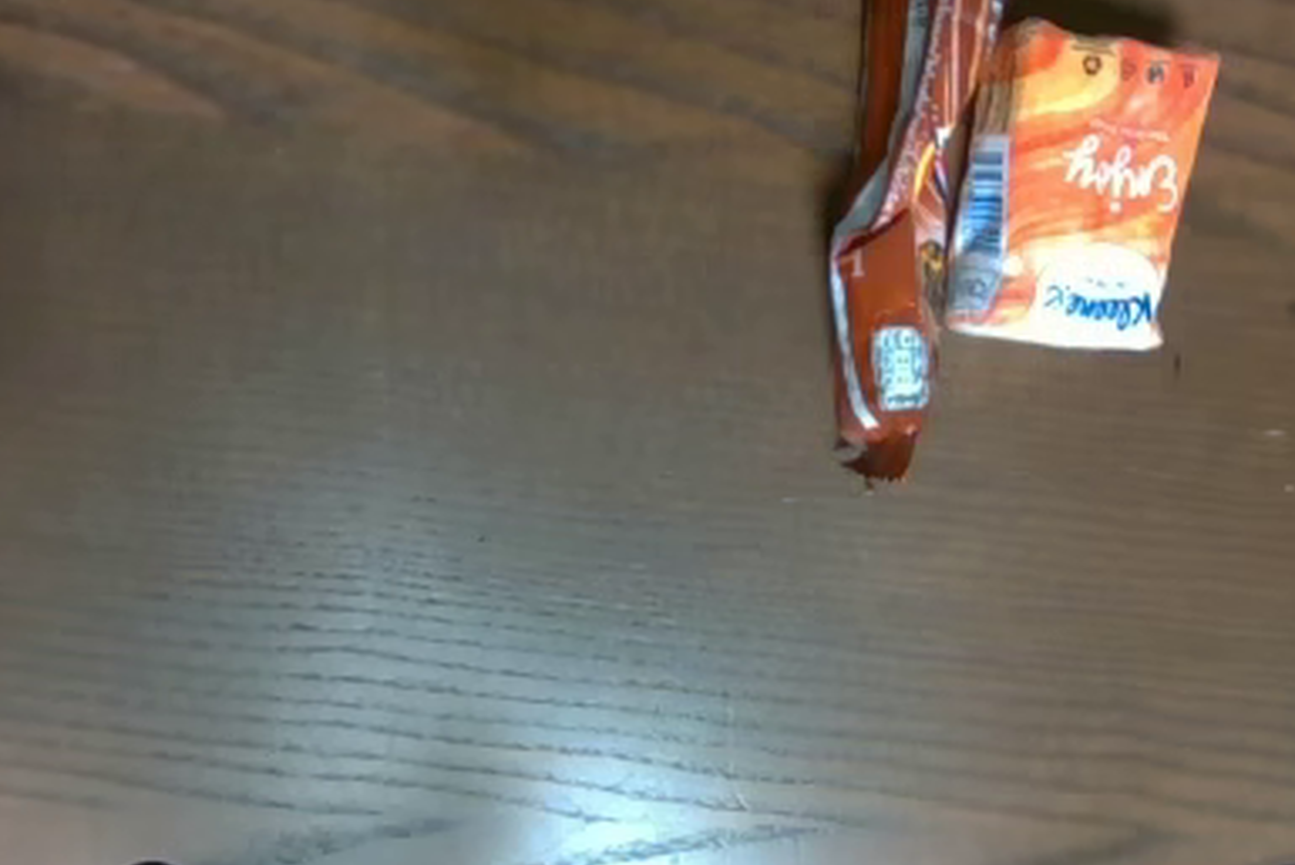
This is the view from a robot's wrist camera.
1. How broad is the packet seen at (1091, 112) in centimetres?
5.2 centimetres.
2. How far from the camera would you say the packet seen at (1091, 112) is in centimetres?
25.7 centimetres.
